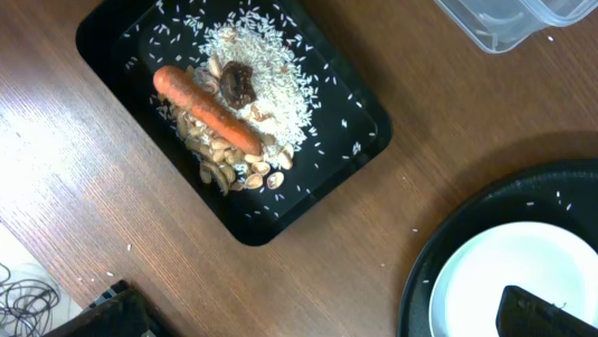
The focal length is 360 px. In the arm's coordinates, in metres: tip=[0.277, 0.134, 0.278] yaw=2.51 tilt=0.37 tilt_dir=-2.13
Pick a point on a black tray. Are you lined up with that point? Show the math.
Black tray: at (114, 34)
Going straight down, the gripper lands at: (332, 190)
Error right in the picture: about -0.221 m
Error up in the picture: about 0.155 m
Picture right, in the arm's axes = (cos(yaw), sin(yaw)) = (cos(2.51), sin(2.51)) = (-0.807, 0.590)
Picture up, in the arm's axes = (-sin(yaw), cos(yaw)) = (-0.590, -0.807)
Move = error right * picture right + error up * picture up = -0.221 * (-0.807, 0.590) + 0.155 * (-0.590, -0.807) = (0.087, -0.255) m
Target = tip + move = (0.277, 0.134) + (0.087, -0.255) = (0.364, -0.121) m
Length of the move = sqrt(0.087^2 + (-0.255)^2) = 0.269 m
Lined up (within 0.02 m)? 0.269 >= 0.02, so no
